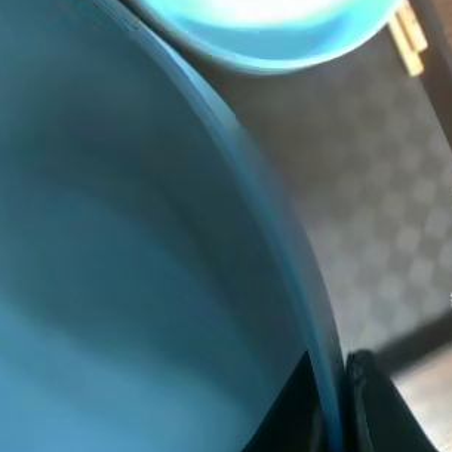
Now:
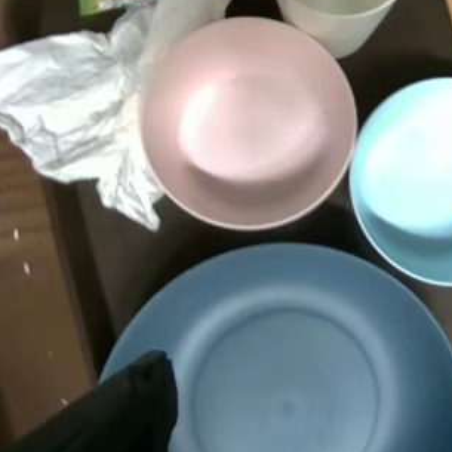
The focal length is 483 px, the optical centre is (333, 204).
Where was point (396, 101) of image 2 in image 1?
out of view
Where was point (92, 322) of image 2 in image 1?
out of view
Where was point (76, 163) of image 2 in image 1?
out of view
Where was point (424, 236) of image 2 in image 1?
[259, 35]
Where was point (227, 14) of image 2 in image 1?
out of view
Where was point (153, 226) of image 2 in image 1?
out of view
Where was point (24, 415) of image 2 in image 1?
out of view
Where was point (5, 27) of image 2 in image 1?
out of view
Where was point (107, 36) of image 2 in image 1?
out of view
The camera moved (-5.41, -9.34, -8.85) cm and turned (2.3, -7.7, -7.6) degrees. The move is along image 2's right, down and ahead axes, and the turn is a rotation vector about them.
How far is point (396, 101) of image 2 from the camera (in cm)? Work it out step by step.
Same point in image 1: out of view, so can't triangulate
Estimated depth ≈ 28.2 cm
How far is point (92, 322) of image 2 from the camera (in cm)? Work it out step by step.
Same point in image 1: out of view, so can't triangulate
Estimated depth ≈ 29.9 cm
